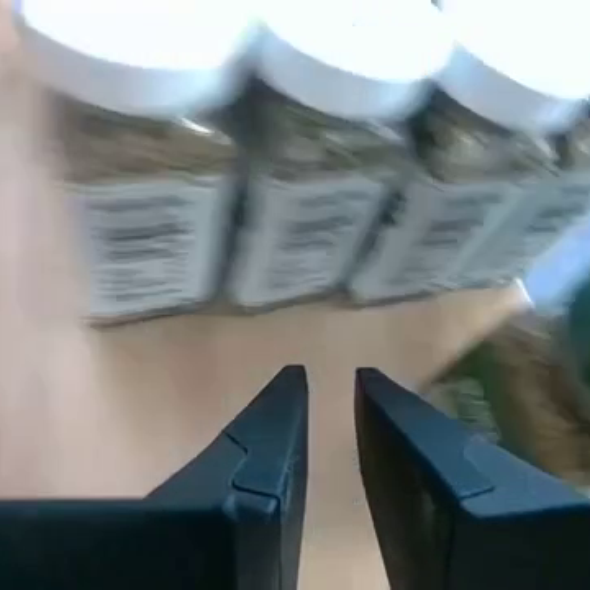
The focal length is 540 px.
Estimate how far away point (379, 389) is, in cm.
9.3
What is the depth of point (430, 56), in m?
0.117
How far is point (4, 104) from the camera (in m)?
0.281
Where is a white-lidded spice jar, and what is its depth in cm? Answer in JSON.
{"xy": [520, 79], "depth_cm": 12.1}
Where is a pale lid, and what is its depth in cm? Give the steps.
Pixel: (140, 58)
Endpoints: (31, 59), (241, 59)
Span in the image = 241 - 31 = 210 px
Real span ≈ 4.1 cm
Distance from the camera = focal length * real span / span in the image = 540 * 4.1 / 210 = 10.5 cm
